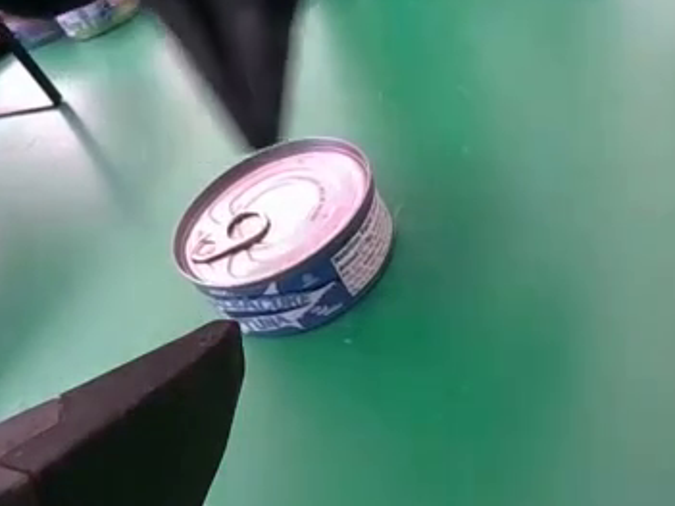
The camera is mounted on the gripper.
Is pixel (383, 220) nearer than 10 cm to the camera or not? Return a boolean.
False
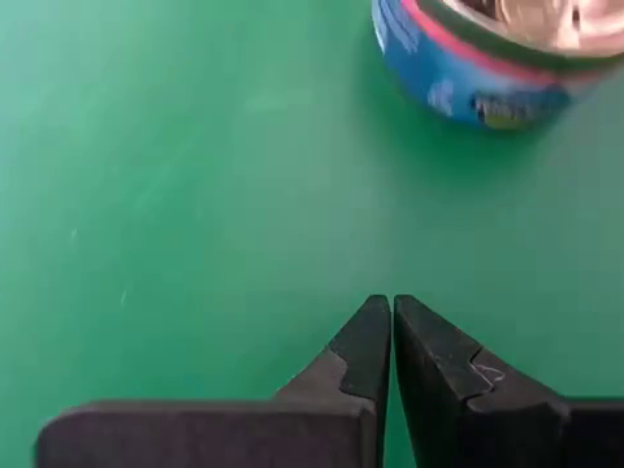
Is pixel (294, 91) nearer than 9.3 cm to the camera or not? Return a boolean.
False
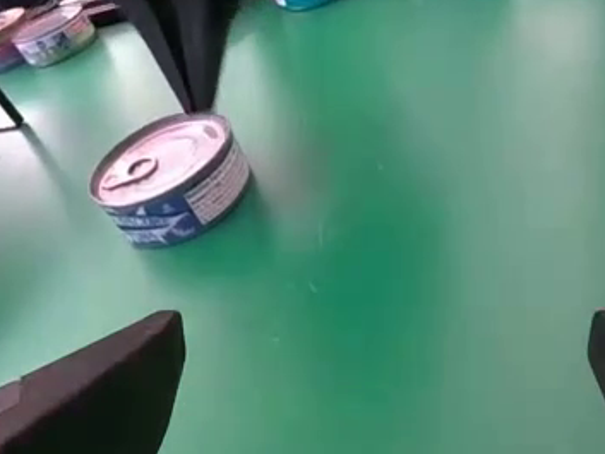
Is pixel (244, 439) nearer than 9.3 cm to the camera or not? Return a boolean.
False
